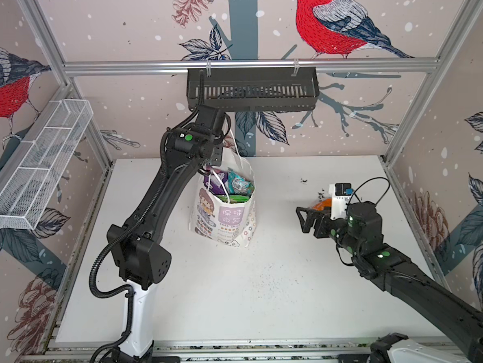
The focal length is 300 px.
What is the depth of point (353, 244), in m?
0.662
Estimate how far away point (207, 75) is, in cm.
93.7
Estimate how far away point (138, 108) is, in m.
1.082
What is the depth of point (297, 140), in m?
1.206
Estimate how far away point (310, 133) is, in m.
1.188
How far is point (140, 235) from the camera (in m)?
0.516
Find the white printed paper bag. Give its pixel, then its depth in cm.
(231, 224), 84.5 cm
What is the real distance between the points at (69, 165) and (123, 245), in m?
0.378
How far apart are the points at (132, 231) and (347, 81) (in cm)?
87.2
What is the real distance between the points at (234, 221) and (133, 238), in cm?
31.7
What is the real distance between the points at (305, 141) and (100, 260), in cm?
95.4
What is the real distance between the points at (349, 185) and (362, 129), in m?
0.544
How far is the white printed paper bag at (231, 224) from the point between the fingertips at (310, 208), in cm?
22.6
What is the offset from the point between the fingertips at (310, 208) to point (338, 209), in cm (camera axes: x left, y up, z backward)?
-4.4, 0.6, 10.2
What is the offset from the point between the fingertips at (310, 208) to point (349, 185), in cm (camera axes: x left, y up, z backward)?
-6.7, 6.4, 10.9
